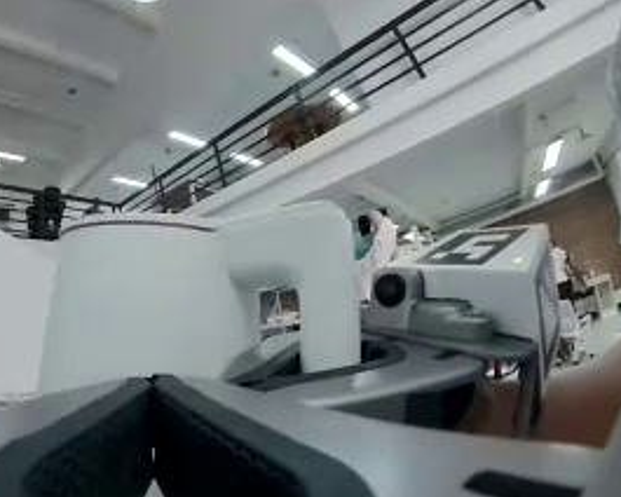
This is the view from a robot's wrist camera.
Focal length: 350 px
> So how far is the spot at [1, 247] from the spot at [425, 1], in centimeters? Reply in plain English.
The estimated distance from the spot at [425, 1] to the spot at [1, 247] is 467.5cm.
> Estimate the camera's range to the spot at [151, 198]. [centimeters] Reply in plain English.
From where the picture was taken, the spot at [151, 198] is about 524.8cm away.
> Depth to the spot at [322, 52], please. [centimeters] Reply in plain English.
Looking through the camera, the spot at [322, 52] is about 499.6cm away.
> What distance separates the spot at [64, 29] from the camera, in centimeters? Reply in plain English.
The distance between the lens and the spot at [64, 29] is 336.8cm.
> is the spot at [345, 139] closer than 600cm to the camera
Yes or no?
Yes.
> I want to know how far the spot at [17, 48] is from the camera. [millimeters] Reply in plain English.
The range from the camera to the spot at [17, 48] is 3118mm.
